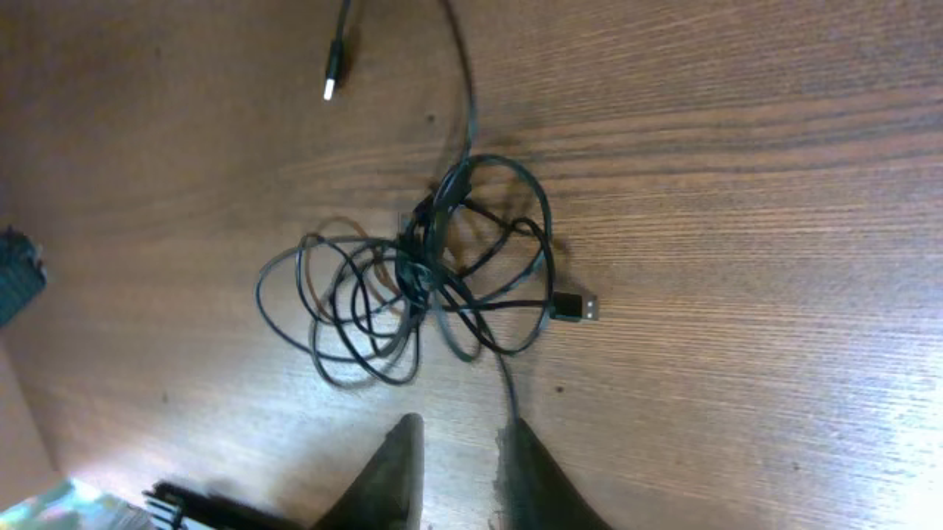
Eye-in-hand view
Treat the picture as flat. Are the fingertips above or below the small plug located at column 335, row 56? below
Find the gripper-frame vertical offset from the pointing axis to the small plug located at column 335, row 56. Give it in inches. 2.6in up
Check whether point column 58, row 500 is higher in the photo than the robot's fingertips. no
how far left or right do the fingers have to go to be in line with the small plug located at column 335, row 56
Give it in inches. 3.3in to the left
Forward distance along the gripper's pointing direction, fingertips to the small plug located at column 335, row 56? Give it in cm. ~25.3cm
